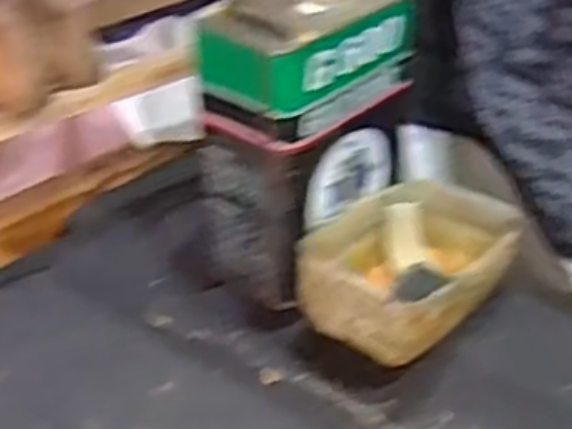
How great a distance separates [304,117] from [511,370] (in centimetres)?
26.2

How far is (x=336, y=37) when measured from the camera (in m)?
0.755

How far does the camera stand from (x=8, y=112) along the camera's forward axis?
760 mm

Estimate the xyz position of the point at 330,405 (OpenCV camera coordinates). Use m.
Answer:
(0.035, 0.149, 0.779)

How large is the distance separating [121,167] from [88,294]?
0.215 metres

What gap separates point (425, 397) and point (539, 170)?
1.037 feet

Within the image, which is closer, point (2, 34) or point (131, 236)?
point (2, 34)

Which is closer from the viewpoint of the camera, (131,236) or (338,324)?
(338,324)

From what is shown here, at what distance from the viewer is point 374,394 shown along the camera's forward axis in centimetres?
78.8

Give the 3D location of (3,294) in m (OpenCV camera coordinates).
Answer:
(-0.238, 0.068, 0.836)

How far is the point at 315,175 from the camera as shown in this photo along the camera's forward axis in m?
0.794

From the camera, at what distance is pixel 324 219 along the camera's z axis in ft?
2.628

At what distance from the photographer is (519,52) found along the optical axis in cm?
96.6

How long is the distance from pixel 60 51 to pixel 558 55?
0.461 metres

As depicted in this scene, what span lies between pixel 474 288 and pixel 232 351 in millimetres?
204

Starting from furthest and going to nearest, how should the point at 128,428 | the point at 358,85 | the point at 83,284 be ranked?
the point at 83,284 → the point at 358,85 → the point at 128,428

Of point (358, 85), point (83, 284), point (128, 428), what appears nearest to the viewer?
point (128, 428)

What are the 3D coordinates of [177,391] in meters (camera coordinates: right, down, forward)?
(-0.081, 0.133, 0.743)

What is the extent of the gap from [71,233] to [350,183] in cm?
28.5

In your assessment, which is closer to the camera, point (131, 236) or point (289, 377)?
point (289, 377)

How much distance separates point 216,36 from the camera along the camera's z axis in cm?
72.5

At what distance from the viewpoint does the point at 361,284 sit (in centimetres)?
73.8

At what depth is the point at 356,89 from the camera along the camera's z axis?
2.583 feet
